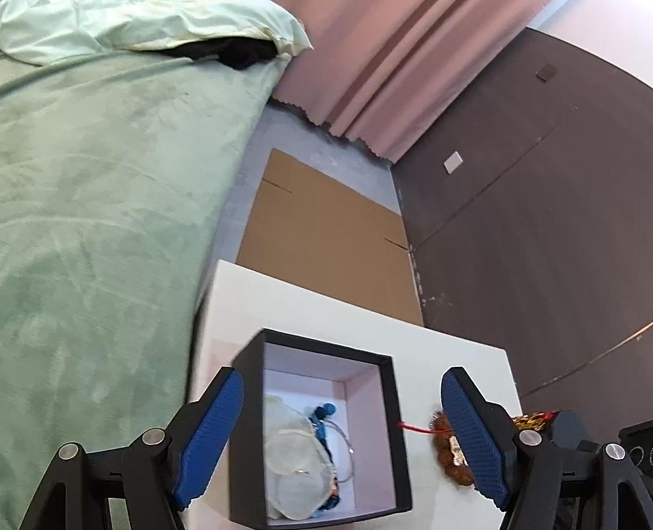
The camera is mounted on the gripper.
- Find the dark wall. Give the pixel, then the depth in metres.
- (575,208), 0.727m
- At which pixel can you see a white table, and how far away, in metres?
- (338,308), 0.313m
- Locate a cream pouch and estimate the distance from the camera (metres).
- (293,467), 0.165m
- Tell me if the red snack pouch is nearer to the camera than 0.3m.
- no red snack pouch visible
